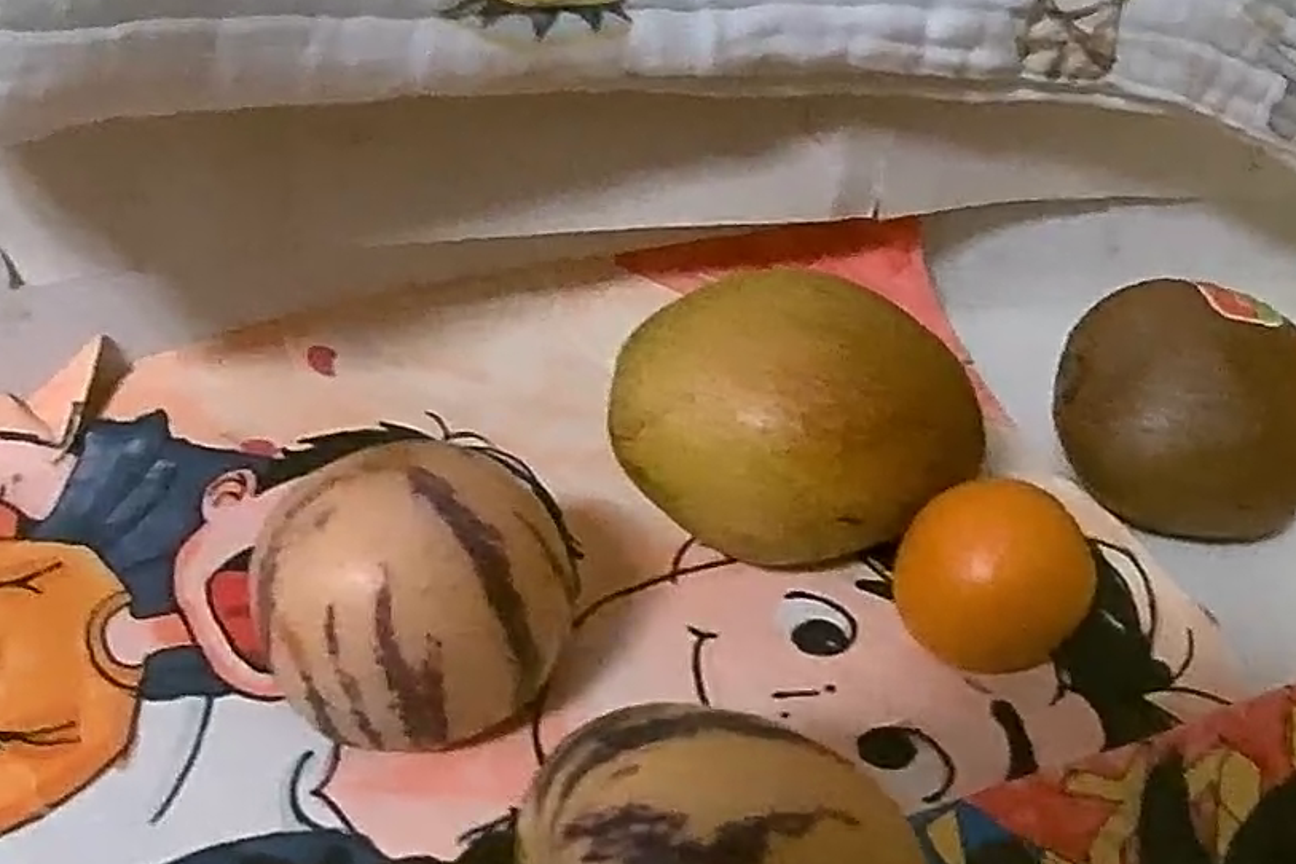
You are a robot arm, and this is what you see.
Q1. If you traced a finger across the picture starting from its left side, would it hit the larger brown fruit near 785,415 after the large brown fruit near 1193,408?
A1. no

Q2. Turn this picture upside down. Is the large brown fruit near 1193,408 then on the right or left of the larger brown fruit near 785,415?
A2. left

